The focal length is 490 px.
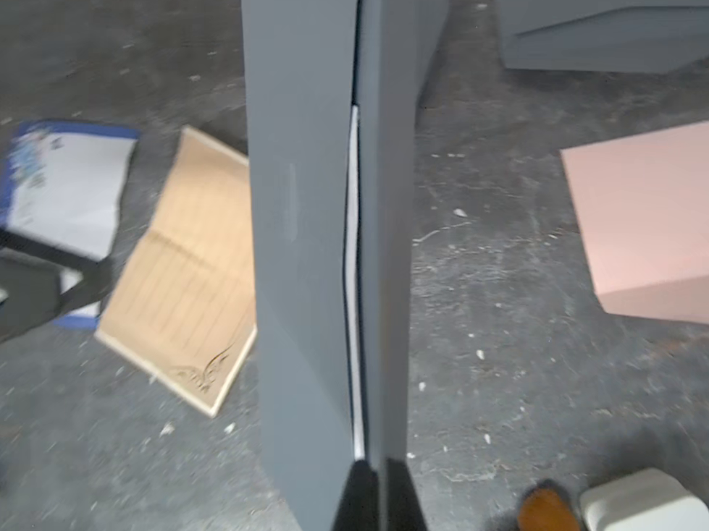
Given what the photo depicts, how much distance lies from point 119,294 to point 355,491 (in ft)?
1.302

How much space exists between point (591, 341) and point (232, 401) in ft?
0.925

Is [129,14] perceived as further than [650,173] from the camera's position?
Yes

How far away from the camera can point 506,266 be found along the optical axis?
38.0cm

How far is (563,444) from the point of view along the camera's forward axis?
14.29 inches

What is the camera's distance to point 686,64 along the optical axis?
0.369m

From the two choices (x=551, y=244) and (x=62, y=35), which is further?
(x=62, y=35)

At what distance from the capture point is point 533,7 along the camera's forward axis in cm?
39.3

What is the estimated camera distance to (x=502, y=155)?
0.387 meters

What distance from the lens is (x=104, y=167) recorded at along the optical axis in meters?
0.444

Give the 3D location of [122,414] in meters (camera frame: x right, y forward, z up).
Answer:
(-0.184, 0.423, -0.109)

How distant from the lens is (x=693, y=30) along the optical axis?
1.212 ft

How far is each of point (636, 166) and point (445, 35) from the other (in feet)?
0.621

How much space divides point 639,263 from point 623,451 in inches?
5.06

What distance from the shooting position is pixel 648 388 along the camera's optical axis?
356 mm

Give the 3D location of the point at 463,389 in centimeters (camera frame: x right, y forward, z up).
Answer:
(8.5, 37.7, -8.6)

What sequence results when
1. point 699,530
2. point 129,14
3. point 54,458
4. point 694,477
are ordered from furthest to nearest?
1. point 129,14
2. point 54,458
3. point 694,477
4. point 699,530

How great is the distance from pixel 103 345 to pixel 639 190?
45.3 cm

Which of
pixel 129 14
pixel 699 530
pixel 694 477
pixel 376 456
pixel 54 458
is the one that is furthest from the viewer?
pixel 129 14

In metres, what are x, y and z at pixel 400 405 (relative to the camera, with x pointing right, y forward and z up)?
(0.010, 0.099, -0.025)

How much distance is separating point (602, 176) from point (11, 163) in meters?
0.518

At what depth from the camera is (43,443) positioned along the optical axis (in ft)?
1.417
